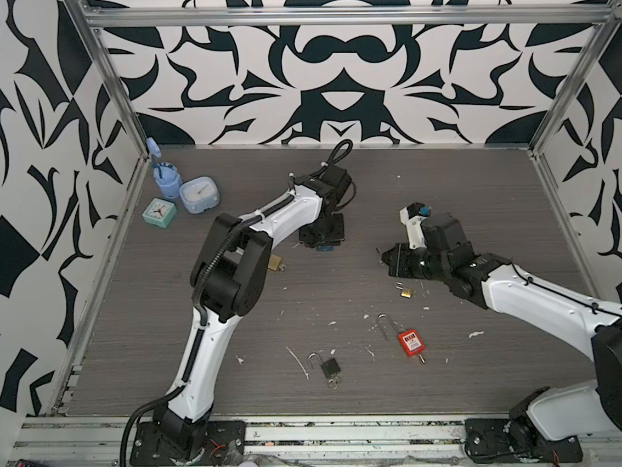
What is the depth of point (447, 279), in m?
0.687
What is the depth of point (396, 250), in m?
0.789
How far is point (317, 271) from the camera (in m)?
0.987
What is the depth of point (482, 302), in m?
0.638
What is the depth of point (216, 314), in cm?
60.2
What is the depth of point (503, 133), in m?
1.244
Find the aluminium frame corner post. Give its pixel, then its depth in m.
(135, 128), 1.195 m
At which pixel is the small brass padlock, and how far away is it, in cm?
(405, 292), 94.0 cm
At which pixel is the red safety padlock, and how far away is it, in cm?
(410, 339), 86.1 cm
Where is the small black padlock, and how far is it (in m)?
(331, 368), 0.840 m
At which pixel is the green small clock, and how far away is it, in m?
(158, 212), 1.060 m
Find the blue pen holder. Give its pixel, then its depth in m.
(168, 179), 1.065 m
